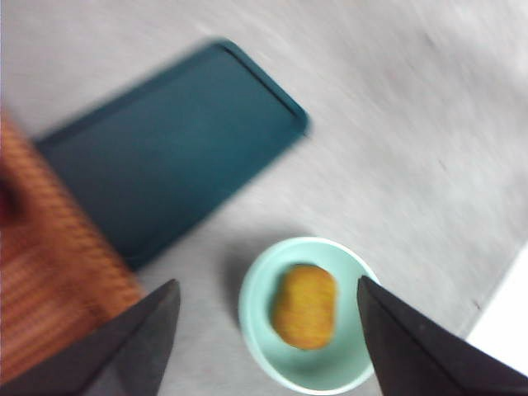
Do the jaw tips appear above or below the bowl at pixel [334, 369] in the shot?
In the shot, the jaw tips are above the bowl at pixel [334, 369].
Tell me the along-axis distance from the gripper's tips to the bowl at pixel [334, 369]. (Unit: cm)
Roughly 13.9cm ahead of the tips.
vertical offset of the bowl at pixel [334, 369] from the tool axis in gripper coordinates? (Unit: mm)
Go 172mm down.
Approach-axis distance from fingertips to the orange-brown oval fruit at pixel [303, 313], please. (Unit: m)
Roughly 0.151m ahead of the tips.
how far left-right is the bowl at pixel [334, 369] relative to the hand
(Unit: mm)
Approximately 52mm right.
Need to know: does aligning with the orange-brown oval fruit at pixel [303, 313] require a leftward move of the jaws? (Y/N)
N
